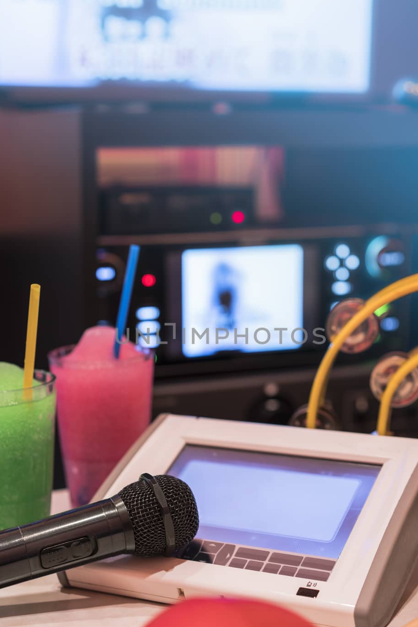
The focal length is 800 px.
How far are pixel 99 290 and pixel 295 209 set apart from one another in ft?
2.33

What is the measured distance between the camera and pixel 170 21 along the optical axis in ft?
6.03

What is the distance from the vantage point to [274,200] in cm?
235

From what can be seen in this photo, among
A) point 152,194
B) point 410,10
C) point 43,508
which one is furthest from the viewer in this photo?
point 410,10

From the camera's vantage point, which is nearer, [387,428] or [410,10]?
[387,428]

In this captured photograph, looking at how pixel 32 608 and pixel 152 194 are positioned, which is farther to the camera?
pixel 152 194

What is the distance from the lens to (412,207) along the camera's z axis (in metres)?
2.03

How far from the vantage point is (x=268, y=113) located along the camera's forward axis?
1.71m

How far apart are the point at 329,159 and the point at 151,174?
1.78 ft

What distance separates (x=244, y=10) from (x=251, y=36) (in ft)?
0.19

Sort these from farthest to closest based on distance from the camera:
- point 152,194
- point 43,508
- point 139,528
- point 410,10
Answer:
point 410,10 → point 152,194 → point 43,508 → point 139,528

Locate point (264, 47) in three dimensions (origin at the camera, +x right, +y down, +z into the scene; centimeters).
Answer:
(13, -62, 190)

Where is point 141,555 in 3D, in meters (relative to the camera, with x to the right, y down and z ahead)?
(-0.06, 0.21, 0.69)

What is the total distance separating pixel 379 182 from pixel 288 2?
0.48 m

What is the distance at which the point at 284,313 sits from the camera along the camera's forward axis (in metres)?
1.79

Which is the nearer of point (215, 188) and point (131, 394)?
point (131, 394)

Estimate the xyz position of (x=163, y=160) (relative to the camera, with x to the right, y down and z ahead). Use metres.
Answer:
(-0.13, -0.44, 2.31)

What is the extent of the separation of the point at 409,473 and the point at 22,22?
139 cm

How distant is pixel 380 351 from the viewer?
6.29ft

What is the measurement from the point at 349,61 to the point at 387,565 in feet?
5.21

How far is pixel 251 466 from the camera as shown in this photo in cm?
79

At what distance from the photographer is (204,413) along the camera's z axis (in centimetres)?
175

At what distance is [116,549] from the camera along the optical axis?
0.69 m
